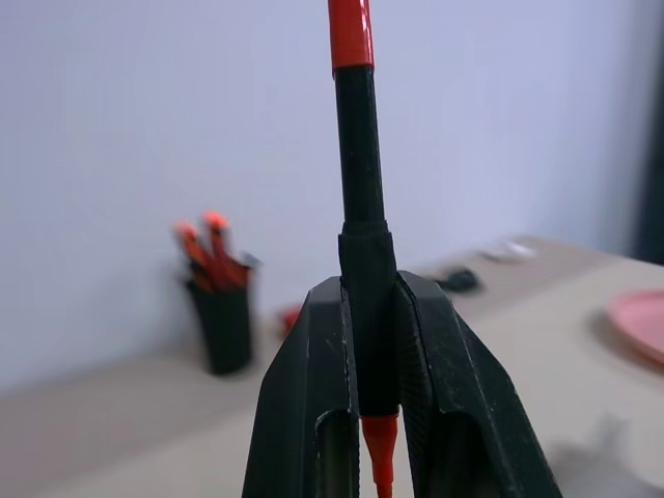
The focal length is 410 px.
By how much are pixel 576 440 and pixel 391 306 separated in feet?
1.14

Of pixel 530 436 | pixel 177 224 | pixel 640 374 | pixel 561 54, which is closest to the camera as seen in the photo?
pixel 530 436

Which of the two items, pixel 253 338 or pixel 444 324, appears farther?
pixel 253 338

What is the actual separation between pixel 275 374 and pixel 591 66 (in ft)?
3.42

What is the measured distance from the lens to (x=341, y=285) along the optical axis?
0.09m

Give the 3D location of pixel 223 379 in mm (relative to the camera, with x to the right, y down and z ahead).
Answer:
(-125, 148, 472)

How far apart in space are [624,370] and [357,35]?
48.6cm

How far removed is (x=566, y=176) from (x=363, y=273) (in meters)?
0.98

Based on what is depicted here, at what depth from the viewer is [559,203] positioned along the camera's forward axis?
91.4 centimetres

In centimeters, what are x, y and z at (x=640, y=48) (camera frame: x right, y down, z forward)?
(69.6, -46.1, 90.8)

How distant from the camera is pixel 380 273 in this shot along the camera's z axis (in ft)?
0.30

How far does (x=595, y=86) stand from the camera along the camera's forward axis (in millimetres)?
867

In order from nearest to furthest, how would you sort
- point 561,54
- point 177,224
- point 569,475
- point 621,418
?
point 569,475 → point 621,418 → point 177,224 → point 561,54

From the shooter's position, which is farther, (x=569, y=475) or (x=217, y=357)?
(x=217, y=357)

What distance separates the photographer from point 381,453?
3.80 inches

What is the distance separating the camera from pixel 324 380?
0.06 metres

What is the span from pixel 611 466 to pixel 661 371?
0.17 meters

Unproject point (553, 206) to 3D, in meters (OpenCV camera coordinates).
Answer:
(0.496, -0.101, 0.907)

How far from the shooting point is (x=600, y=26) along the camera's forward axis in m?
0.83

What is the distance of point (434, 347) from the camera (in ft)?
0.22

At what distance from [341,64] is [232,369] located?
44.1 cm

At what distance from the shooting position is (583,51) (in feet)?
2.70

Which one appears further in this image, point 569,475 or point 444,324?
point 569,475
